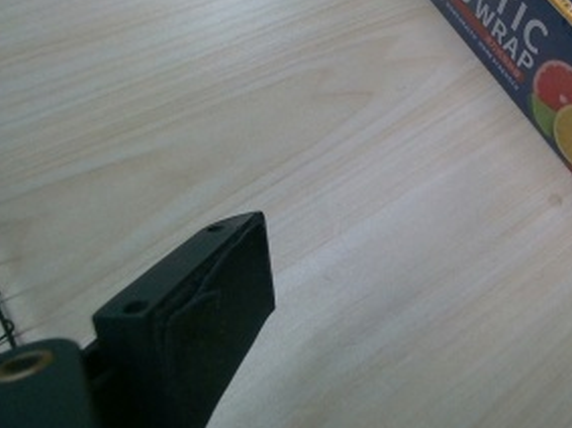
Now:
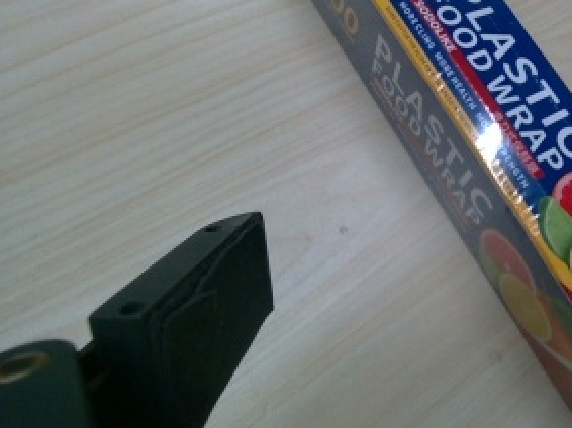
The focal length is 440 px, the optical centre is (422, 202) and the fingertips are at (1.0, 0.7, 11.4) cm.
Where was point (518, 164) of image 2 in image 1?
out of view
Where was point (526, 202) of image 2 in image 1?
out of view
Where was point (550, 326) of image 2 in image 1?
out of view
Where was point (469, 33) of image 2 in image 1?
out of view
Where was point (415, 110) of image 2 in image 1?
out of view
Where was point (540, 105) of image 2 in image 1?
out of view
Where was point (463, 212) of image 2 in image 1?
[515, 64]
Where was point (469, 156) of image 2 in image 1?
out of view
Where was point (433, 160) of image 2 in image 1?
[484, 20]
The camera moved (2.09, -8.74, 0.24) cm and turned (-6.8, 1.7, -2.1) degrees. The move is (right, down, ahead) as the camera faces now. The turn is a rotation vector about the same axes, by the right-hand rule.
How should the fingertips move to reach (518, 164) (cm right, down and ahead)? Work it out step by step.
In image 1: out of view, so can't triangulate
Depth ≈ 15.4 cm
Right of the camera = (x - centre x) · depth / focal length = (518 - 422) · 15.4 / 440 = 3.4 cm
Down from the camera = (y - centre y) · depth / focal length = (164 - 202) · 15.4 / 440 = -1.3 cm
From the fingertips = (right, down, depth) - fingertips = (3.4, -1.3, 15.4) - (1.0, 0.7, 11.4) = (2.4, -2.0, 4.0) cm
Between the fingers? no
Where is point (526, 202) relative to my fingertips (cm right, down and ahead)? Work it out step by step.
In image 1: out of view, so can't triangulate
Depth ≈ 15.1 cm
Right of the camera = (x - centre x) · depth / focal length = (526 - 422) · 15.1 / 440 = 3.6 cm
Down from the camera = (y - centre y) · depth / focal length = (202 - 202) · 15.1 / 440 = 0.0 cm
From the fingertips = (right, down, depth) - fingertips = (3.6, 0.0, 15.1) - (1.0, 0.7, 11.4) = (2.6, -0.7, 3.7) cm
Between the fingers? no
